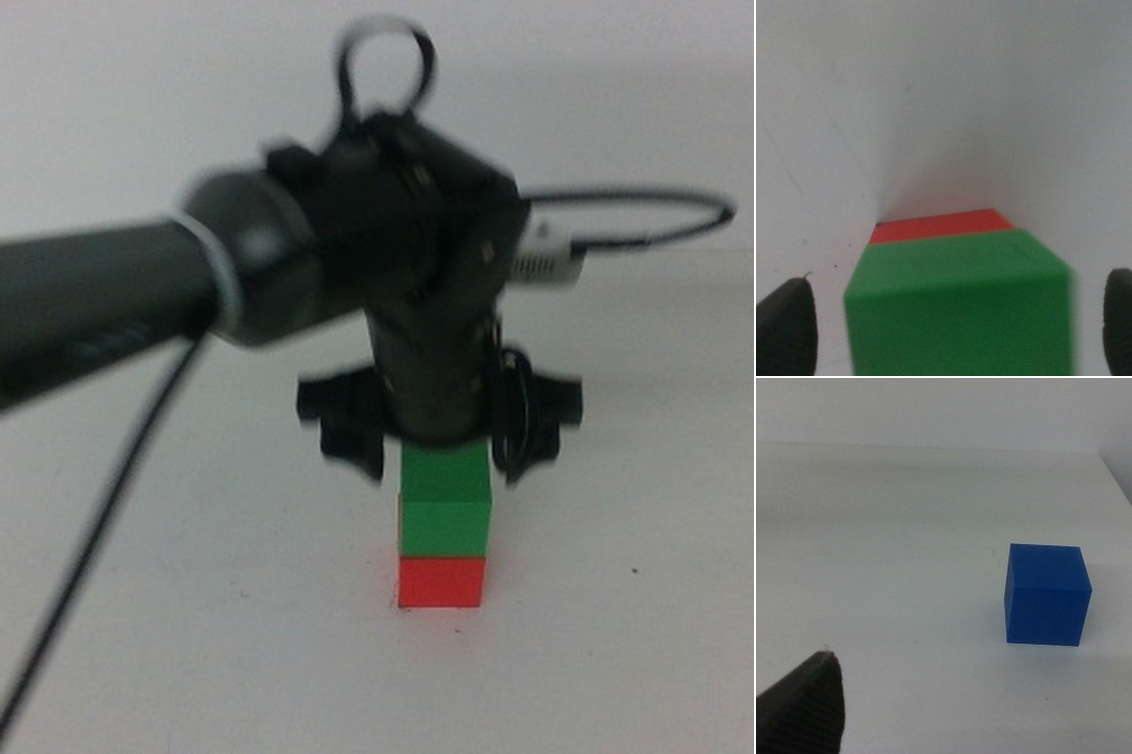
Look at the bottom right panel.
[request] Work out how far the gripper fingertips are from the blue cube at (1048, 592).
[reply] 7.6 in
